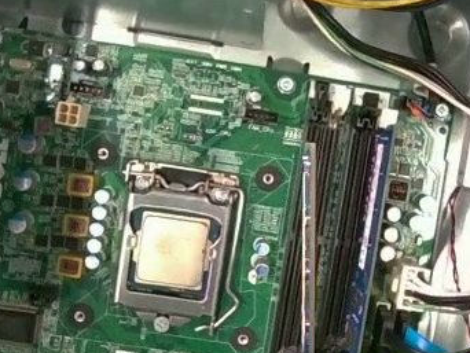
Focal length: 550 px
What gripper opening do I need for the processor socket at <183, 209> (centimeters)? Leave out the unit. 4.9
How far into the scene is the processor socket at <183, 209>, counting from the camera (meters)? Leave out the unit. 0.242
